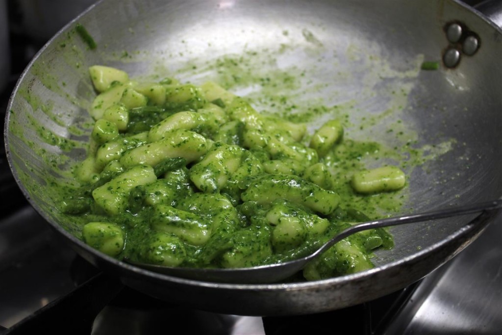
the green bean piece near (169,165) est. width	0.008 m
